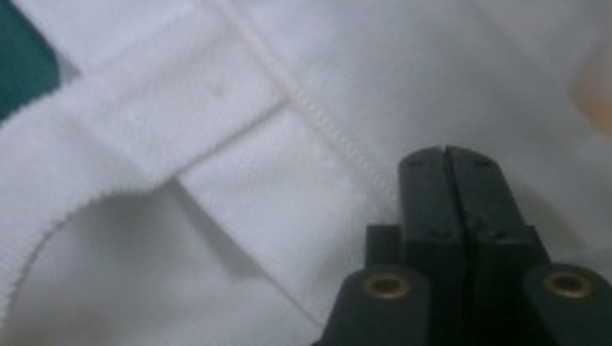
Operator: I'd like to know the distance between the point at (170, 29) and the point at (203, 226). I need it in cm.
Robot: 6.5 cm
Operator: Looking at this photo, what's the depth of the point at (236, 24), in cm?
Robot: 18.3 cm
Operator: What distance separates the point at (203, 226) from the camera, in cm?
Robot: 19.3 cm
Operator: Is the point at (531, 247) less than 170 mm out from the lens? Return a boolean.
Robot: true
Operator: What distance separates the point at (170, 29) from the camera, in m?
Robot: 0.183 m
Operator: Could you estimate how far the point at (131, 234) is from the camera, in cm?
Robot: 19.5 cm
